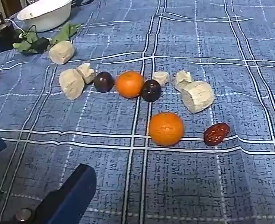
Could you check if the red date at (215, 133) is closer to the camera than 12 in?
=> Yes.
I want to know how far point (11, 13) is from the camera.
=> Around 1308 mm.
